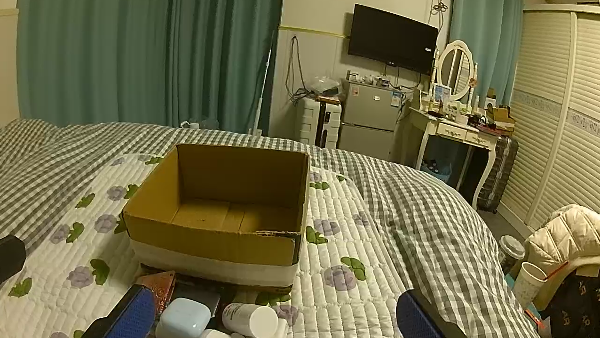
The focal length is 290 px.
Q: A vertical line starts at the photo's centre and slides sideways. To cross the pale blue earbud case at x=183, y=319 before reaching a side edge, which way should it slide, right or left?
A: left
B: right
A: A
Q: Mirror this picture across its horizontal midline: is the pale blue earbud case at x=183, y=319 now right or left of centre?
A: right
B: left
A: B
